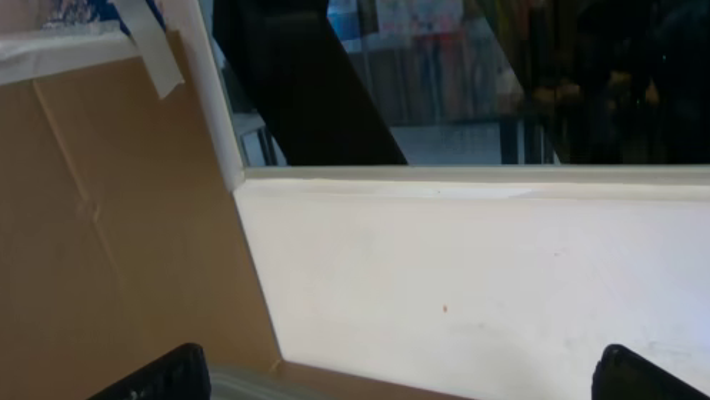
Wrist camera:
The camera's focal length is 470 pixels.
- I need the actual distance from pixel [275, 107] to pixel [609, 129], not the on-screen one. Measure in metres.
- 0.48 m.
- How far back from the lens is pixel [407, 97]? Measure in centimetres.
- 63 cm.
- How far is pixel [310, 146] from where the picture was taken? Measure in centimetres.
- 74 cm.
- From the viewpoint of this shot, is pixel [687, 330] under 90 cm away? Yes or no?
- Yes.
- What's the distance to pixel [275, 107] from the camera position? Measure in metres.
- 0.74 m.
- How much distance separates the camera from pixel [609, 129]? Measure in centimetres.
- 52 cm.
